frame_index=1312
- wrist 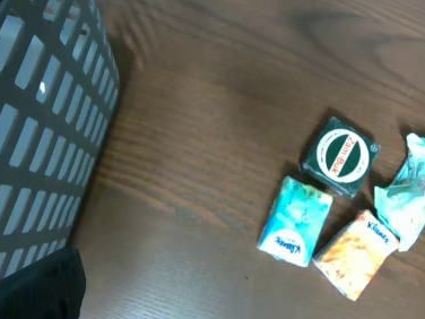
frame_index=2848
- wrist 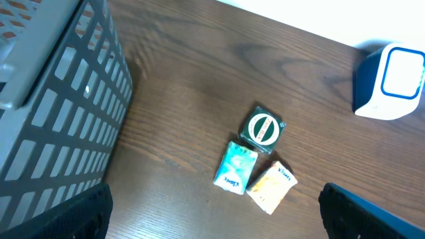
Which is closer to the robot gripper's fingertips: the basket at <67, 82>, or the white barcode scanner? the basket
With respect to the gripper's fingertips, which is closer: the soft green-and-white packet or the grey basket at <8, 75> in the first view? the grey basket
